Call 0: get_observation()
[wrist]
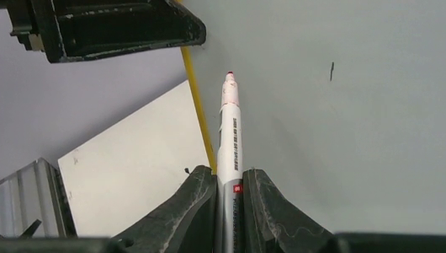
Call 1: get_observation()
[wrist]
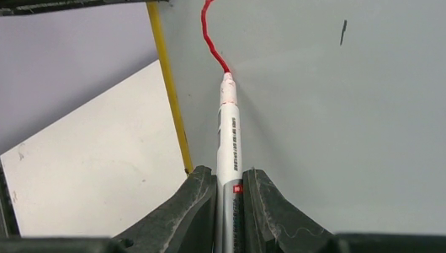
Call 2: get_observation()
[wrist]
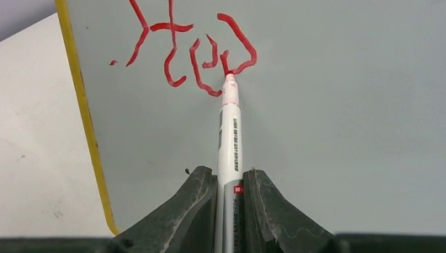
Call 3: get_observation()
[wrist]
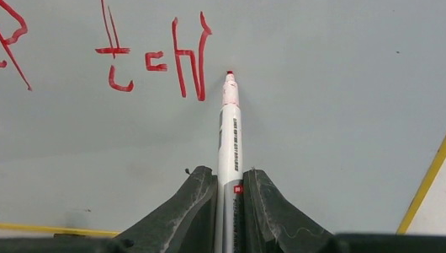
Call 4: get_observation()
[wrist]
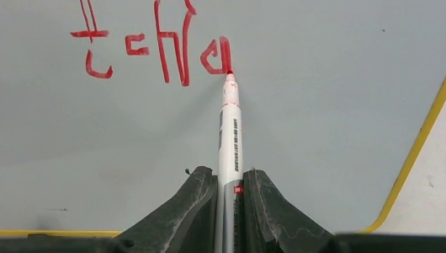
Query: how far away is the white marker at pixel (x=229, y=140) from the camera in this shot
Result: 157 mm.
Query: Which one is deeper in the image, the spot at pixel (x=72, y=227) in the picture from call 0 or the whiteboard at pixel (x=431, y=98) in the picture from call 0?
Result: The spot at pixel (x=72, y=227) in the picture from call 0.
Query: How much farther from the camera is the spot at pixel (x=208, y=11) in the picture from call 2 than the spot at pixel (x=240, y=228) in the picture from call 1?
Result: 70 mm.
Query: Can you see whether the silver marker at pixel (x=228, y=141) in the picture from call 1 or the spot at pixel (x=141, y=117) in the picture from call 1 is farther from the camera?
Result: The spot at pixel (x=141, y=117) in the picture from call 1.
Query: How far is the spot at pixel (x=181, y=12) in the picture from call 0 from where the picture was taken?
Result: 212 mm.
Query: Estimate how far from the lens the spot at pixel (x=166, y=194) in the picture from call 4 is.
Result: 254 mm.
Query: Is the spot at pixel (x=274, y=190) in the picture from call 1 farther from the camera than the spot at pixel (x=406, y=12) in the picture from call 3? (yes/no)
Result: No.
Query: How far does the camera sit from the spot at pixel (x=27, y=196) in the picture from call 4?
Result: 253 mm.
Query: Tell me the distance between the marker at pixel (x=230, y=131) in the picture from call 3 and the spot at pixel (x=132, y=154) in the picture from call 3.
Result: 101 mm.
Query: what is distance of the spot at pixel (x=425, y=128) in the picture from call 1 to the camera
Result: 158 mm.
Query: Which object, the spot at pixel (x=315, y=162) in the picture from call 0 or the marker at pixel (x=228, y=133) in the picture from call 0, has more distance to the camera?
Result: The spot at pixel (x=315, y=162) in the picture from call 0.
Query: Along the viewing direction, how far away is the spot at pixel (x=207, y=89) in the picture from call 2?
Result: 207 mm.
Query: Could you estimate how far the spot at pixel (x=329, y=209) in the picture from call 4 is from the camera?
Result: 262 mm.
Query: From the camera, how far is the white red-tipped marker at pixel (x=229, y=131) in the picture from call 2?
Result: 161 mm.
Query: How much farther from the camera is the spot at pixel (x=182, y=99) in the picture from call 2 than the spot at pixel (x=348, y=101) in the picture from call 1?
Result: 48 mm.
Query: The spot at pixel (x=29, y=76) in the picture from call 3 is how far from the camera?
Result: 210 mm.
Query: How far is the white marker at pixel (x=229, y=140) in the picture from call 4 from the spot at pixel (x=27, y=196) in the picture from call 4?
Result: 172 mm.
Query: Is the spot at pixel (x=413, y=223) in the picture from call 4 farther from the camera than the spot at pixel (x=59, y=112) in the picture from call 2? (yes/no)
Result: No.
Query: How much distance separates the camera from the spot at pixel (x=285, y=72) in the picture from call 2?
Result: 191 mm.
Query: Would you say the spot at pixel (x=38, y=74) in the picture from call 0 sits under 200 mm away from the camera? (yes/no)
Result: No.
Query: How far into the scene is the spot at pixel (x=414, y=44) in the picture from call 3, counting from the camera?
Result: 182 mm.
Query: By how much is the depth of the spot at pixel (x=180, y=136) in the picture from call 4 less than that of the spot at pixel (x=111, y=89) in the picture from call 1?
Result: 350 mm.
